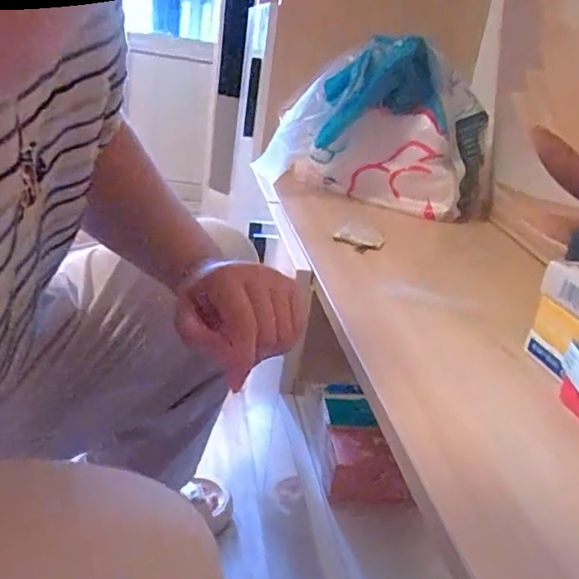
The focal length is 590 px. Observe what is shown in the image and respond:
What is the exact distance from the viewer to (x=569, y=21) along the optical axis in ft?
2.403

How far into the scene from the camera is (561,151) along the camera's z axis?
78.1 cm

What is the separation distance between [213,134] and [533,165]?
112.7 cm

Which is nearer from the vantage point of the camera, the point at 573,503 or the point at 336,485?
the point at 573,503

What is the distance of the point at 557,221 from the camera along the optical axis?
808 millimetres

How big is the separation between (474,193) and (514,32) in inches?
11.08

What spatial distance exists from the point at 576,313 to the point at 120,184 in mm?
390

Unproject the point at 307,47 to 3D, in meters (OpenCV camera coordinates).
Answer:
(0.039, -0.507, 1.228)

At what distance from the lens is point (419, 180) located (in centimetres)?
95.9

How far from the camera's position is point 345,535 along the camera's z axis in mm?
516

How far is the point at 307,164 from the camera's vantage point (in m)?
1.056

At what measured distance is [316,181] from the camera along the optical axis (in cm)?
104.2

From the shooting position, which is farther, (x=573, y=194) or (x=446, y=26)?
(x=446, y=26)

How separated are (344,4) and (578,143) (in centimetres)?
68.2

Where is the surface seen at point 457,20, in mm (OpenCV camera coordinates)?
(322, -515, 1126)

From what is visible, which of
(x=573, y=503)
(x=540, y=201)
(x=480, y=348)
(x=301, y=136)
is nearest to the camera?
(x=573, y=503)

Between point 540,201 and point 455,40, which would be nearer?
point 540,201

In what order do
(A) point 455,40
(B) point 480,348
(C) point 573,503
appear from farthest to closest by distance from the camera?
(A) point 455,40 → (B) point 480,348 → (C) point 573,503

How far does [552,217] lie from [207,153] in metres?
1.187

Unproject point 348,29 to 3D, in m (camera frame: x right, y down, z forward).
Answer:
(0.122, -0.539, 1.219)

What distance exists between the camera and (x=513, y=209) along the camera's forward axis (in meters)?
0.943

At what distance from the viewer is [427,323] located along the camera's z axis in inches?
21.93

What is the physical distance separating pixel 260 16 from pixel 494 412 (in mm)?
1053
